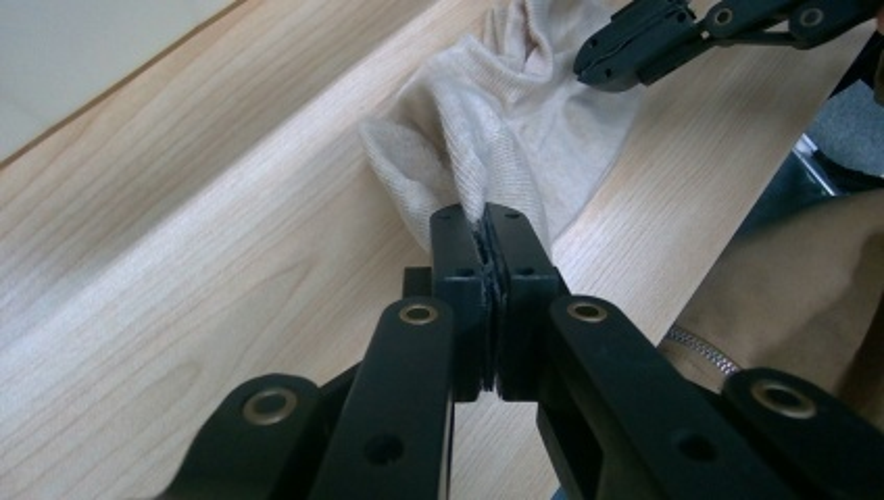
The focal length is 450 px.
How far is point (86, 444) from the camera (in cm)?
13.6
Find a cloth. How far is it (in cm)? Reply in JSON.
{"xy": [499, 132], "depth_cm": 13.6}
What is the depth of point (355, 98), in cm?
17.5
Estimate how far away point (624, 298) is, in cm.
19.1
